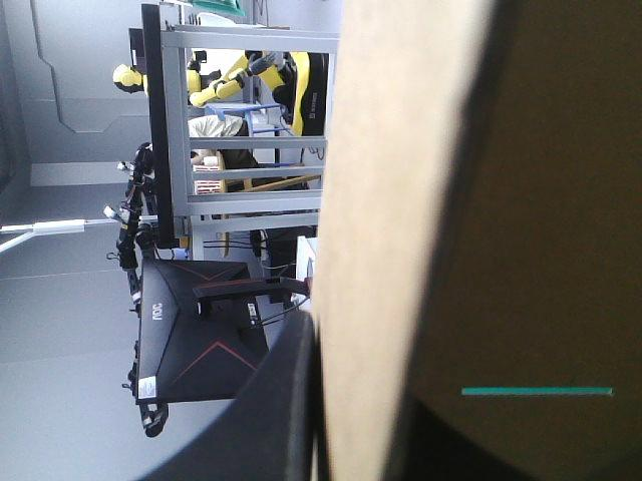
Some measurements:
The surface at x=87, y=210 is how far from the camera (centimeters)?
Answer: 465.2
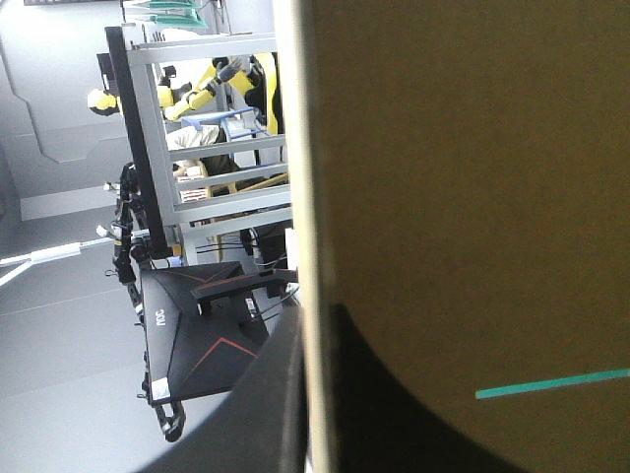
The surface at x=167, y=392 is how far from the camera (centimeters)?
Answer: 136.6
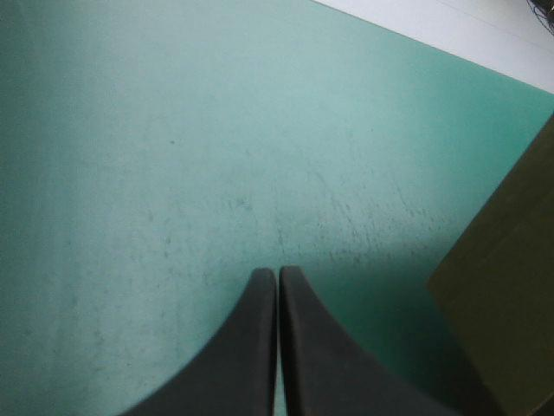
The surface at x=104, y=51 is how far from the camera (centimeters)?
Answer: 32.0
